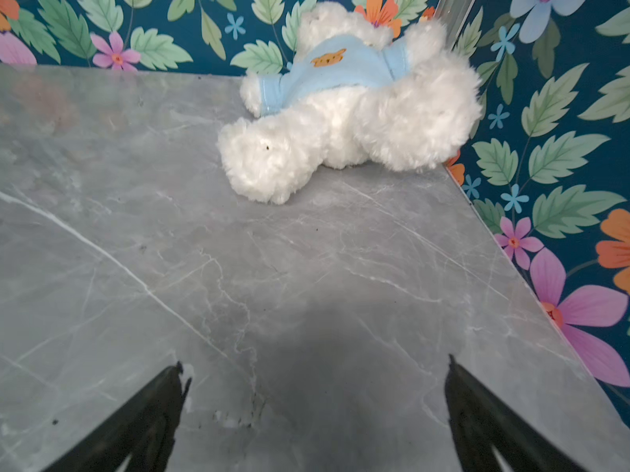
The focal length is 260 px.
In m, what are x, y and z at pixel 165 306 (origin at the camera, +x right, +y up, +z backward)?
(-0.108, -0.047, -0.188)

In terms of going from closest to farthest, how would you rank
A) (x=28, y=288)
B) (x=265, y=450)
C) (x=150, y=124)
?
1. (x=265, y=450)
2. (x=28, y=288)
3. (x=150, y=124)

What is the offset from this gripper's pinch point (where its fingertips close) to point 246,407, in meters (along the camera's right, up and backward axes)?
(-0.039, -0.049, -0.067)

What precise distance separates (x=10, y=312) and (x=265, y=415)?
18.0 centimetres

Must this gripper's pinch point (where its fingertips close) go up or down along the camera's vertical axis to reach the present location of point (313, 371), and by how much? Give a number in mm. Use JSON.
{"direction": "down", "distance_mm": 37}

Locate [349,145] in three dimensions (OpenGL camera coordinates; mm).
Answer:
(34, 84, -263)

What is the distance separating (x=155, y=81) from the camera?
0.36 meters

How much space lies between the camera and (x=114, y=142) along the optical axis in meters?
0.27

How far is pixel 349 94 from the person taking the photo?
24.6 cm

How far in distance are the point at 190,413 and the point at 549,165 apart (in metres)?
0.40

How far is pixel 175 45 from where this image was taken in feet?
1.14

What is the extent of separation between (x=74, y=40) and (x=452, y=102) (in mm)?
450

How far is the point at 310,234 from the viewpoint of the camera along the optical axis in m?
0.25

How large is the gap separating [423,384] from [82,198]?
1.024 feet

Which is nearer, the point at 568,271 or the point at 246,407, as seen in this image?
the point at 246,407

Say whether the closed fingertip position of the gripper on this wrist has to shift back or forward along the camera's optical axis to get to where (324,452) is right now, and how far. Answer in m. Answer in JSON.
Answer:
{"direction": "forward", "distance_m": 0.061}

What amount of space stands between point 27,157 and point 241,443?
310mm

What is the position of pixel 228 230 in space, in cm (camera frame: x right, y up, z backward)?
(-7.8, 0.5, -23.4)

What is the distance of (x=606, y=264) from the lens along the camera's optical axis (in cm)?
25.5

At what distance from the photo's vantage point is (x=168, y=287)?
0.20m

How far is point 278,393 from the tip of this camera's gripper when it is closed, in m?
0.09

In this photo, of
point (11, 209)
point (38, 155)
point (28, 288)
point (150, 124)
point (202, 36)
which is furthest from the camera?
point (202, 36)

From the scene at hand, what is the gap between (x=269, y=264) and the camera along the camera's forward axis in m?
0.22

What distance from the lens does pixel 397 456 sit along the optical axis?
163 mm

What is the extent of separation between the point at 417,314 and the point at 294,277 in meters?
0.10

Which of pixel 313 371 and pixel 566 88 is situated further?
pixel 566 88
